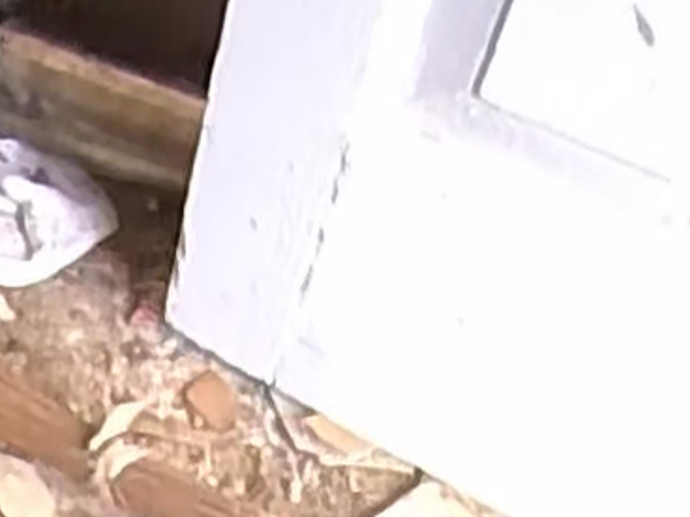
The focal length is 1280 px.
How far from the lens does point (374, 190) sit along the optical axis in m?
0.654

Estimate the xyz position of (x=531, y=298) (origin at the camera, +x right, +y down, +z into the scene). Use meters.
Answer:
(0.086, 0.020, 0.650)

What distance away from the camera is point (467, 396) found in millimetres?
697

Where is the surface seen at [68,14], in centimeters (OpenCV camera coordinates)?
(-23.9, -21.4, 109.9)

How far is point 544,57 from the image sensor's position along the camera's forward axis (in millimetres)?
579

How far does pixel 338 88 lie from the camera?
628mm

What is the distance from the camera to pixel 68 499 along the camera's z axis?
2.212 feet

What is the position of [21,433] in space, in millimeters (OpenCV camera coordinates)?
(-174, 95, 674)

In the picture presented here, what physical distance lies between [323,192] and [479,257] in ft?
0.272

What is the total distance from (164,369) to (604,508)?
25.6cm

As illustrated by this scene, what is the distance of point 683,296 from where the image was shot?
61.8 cm

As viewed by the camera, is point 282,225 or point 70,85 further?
point 70,85

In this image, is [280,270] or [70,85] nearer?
[280,270]

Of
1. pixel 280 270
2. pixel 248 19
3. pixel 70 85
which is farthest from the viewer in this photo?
pixel 70 85

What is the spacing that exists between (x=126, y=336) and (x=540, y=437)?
10.03 inches

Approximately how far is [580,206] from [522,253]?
3.9 centimetres

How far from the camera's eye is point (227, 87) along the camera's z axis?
2.147ft

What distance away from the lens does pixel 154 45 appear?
1.104m

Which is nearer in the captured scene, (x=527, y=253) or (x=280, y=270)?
(x=527, y=253)

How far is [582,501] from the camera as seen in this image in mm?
701

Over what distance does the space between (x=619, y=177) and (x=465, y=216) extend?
0.243 feet

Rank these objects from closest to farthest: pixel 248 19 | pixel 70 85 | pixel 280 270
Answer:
1. pixel 248 19
2. pixel 280 270
3. pixel 70 85

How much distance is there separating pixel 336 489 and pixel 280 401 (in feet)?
0.204
